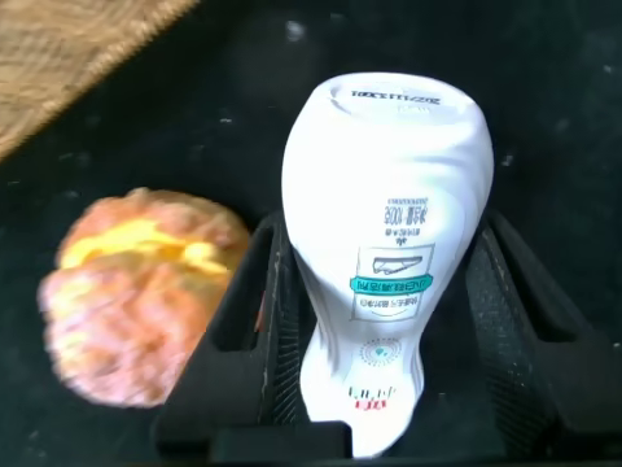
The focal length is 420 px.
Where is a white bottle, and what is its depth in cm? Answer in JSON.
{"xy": [386, 166], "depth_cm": 8.7}
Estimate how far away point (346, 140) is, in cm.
8.8
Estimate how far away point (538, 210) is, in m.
0.155
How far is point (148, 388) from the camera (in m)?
0.129
